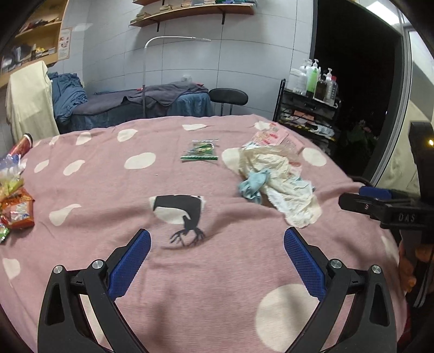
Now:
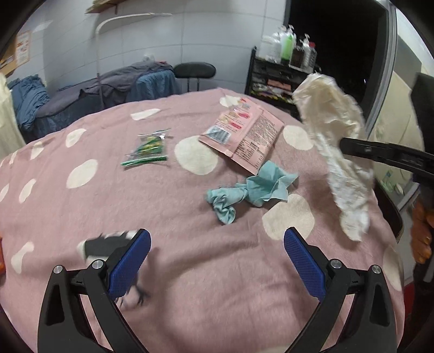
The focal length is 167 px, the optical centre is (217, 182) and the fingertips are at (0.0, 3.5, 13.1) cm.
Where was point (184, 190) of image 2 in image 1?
[229, 181]
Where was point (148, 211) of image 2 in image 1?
[203, 188]
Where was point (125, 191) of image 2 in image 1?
[184, 175]
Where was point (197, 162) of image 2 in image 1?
[237, 165]
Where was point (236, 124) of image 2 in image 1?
[267, 141]
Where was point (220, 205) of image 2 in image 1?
[249, 194]
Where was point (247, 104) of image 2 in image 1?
[276, 127]
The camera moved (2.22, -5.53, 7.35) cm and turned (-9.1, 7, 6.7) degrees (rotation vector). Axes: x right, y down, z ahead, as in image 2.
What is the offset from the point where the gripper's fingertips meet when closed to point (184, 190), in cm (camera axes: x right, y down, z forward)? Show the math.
Match in image 1: (229, 181)
Lens distortion: small
Without the rotation = (229, 181) rotated by (9.1, -7, -6.7) degrees = (207, 154)
Disparity in y = 154 − 190 = -36 px
Pixels from centre = 154 − 182 = -28 px
Depth = (focal length × move down − pixels from centre × move ahead) ÷ disparity = (167 × (-5.53) − (-28) × 7.35) ÷ (-36) = (-923.51 − (-205.8)) ÷ (-36) = -717.71 ÷ (-36) = 19.9 cm
Right of the camera = (x − centre x) × depth ÷ focal length = (184 − 217) × 19.9 ÷ 167 = -3.9 cm
Down from the camera = (y − centre y) × depth ÷ focal length = (190 − 182) × 19.9 ÷ 167 = 1.0 cm
Offset = (right, down, depth) − fingertips = (-3.9, 1.0, 19.9) − (0.0, 3.5, 13.1) = (-3.9, -2.5, 6.8) cm
Would closing now pinch that exact spot? no
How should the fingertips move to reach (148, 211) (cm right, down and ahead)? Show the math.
Match in image 1: (203, 188)
Lens distortion: small
Without the rotation = (203, 188) rotated by (9.1, -7, -6.7) degrees = (181, 164)
Disparity in y = 164 − 211 = -47 px
Pixels from centre = 164 − 182 = -18 px
Depth = (focal length × move down − pixels from centre × move ahead) ÷ disparity = (167 × (-5.53) − (-18) × 7.35) ÷ (-47) = (-923.51 − (-132.3)) ÷ (-47) = -791.21 ÷ (-47) = 16.8 cm
Right of the camera ≈ -7.5 cm
Down from the camera ≈ 3.2 cm
Offset = (right, down, depth) − fingertips = (-7.5, 3.2, 16.8) − (0.0, 3.5, 13.1) = (-7.5, -0.3, 3.7) cm
Would closing now pinch that exact spot? no
